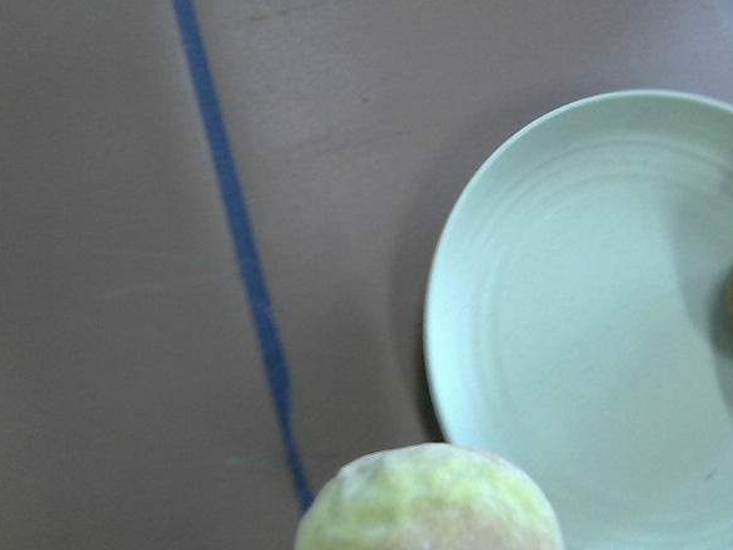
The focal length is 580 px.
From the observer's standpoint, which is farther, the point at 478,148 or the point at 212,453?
the point at 478,148

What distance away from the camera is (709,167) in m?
0.292

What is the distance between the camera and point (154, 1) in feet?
0.968

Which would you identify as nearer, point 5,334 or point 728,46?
point 5,334

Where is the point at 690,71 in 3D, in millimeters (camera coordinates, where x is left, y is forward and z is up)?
(-179, 315, 113)

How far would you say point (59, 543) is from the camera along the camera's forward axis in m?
0.243

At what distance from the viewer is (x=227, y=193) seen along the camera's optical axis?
27.8 cm

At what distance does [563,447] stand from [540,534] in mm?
146

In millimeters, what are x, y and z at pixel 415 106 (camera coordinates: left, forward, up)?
(-25, 296, 87)

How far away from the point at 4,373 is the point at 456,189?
224mm

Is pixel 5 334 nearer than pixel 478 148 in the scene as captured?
Yes

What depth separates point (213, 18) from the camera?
296 mm

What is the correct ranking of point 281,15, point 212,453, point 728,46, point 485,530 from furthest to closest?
point 728,46 > point 281,15 > point 212,453 > point 485,530

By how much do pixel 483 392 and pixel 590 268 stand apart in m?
0.084

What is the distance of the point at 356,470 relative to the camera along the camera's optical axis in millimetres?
138

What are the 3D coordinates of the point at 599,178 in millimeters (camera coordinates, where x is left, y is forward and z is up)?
(-117, 288, 49)

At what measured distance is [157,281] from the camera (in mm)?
268

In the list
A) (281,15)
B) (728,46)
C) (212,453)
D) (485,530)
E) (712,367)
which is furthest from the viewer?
(728,46)

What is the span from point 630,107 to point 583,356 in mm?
124

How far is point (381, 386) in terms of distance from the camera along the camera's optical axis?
0.267 meters

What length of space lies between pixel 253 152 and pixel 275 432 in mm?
134

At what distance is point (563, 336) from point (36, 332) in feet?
0.792

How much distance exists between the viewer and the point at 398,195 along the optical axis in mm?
285
